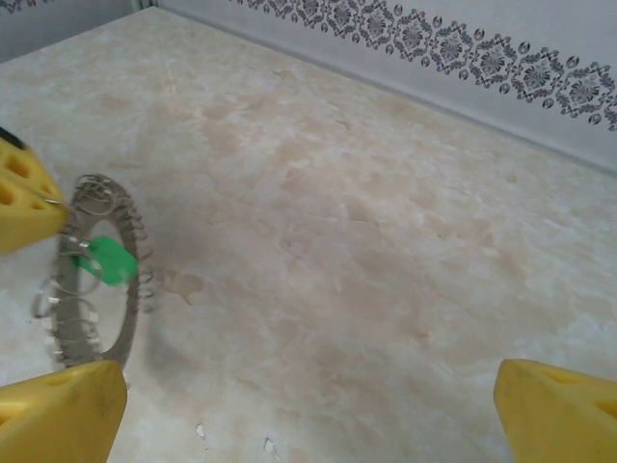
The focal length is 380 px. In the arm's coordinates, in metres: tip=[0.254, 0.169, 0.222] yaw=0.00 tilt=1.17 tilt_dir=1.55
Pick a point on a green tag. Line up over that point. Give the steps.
Green tag: pixel (120, 267)
Where the gripper would land: below the picture
Gap right in the picture ~ -0.103 m
Gap up in the picture ~ 0.093 m
Picture right, in the arm's axes = (cos(yaw), sin(yaw)) = (cos(0.00), sin(0.00)) = (1.000, 0.000)
Picture up, in the arm's axes = (-sin(yaw), cos(yaw)) = (0.000, 1.000)
Move = gap right * picture right + gap up * picture up = -0.103 * (1.000, 0.000) + 0.093 * (0.000, 1.000) = (-0.103, 0.093) m
New position = tip + move = (0.254, 0.169) + (-0.103, 0.093) = (0.151, 0.262) m
Length of the move = sqrt((-0.103)**2 + 0.093**2) = 0.139 m
Lined up before moving (within 0.02 m)? 0.139 >= 0.02, so no
